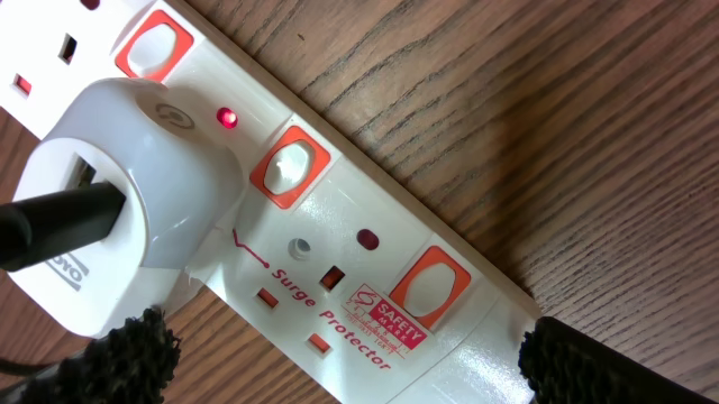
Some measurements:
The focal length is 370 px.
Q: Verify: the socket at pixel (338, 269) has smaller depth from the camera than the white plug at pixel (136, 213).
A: No
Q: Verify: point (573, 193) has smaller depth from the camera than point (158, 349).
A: No
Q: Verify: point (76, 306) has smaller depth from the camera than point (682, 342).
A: Yes
